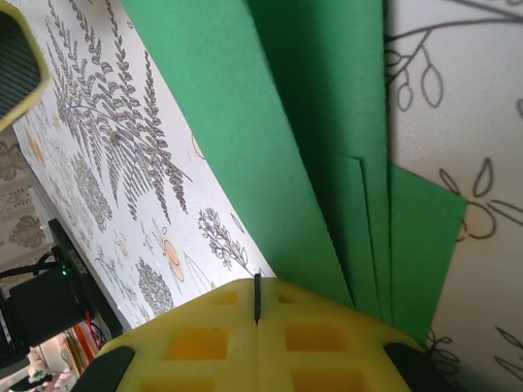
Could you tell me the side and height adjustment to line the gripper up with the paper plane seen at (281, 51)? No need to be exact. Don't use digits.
Three millimetres to the right, fifty-eight millimetres up
